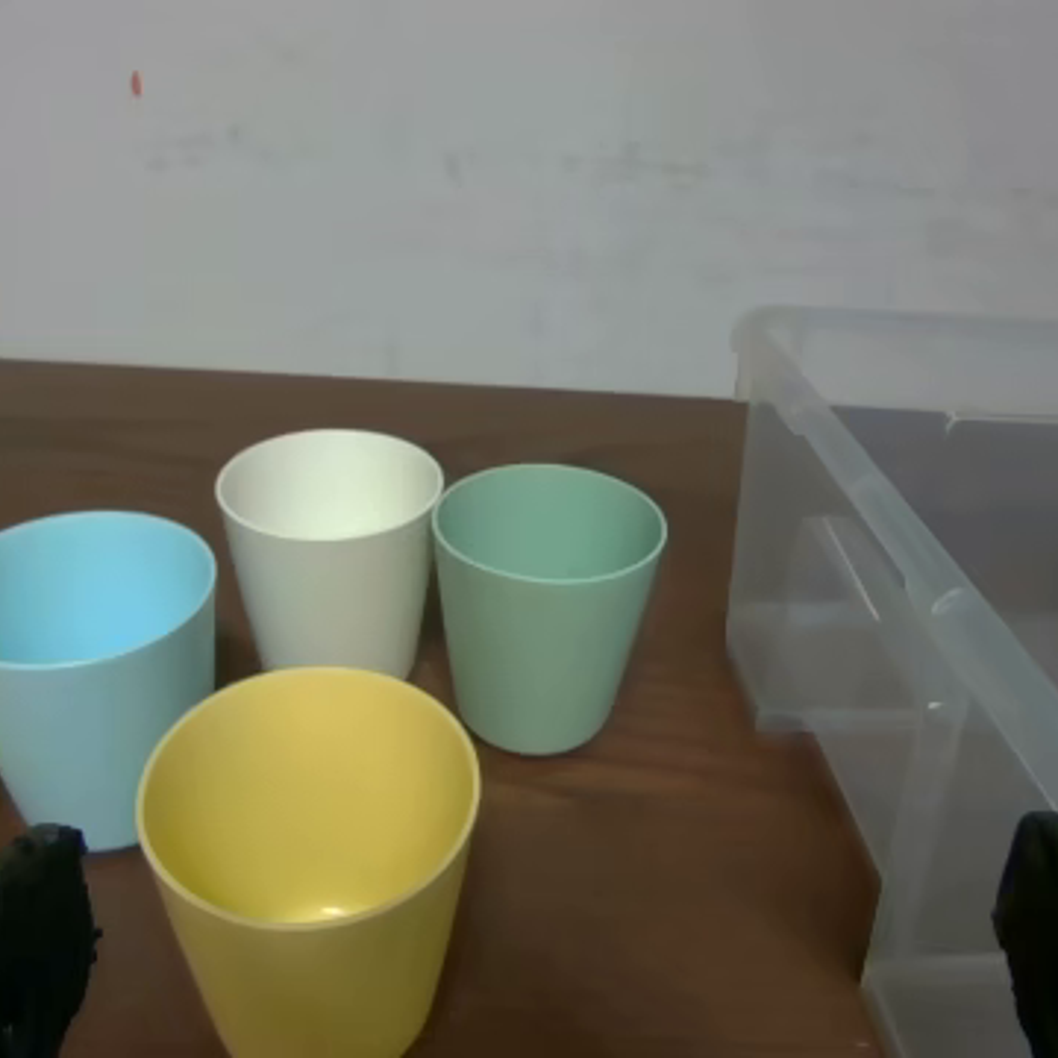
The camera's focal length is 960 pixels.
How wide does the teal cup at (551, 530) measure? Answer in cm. 6.8 cm
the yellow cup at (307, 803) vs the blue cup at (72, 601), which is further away the blue cup
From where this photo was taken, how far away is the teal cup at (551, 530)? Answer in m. 0.353 m
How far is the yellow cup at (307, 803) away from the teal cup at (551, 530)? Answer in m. 0.138 m
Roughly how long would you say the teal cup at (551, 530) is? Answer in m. 0.100 m
